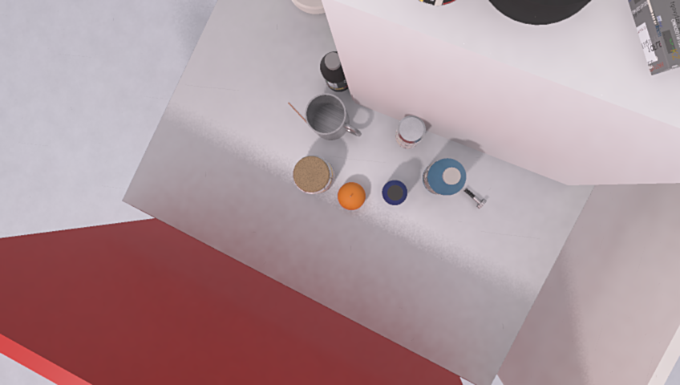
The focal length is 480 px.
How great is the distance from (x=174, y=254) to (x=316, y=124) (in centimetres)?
44.7

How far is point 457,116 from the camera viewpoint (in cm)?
77.1

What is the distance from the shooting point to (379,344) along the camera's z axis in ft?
3.97

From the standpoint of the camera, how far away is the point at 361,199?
1.00 metres

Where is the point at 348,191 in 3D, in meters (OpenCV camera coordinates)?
(0.017, -0.002, 0.997)

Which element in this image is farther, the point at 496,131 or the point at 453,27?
the point at 496,131

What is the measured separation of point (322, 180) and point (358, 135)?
0.390 ft

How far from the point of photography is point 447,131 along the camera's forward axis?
937 millimetres

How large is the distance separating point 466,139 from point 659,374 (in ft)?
1.62

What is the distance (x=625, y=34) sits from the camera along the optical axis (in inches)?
17.54

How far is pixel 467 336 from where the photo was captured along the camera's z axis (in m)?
1.03

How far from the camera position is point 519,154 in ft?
2.90

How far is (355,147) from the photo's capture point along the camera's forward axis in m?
1.05

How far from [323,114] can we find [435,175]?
298mm

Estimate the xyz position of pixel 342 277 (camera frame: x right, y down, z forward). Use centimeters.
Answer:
(0.6, 18.4, 105.3)

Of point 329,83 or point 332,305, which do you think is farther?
point 332,305

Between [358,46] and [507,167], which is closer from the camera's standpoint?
[358,46]
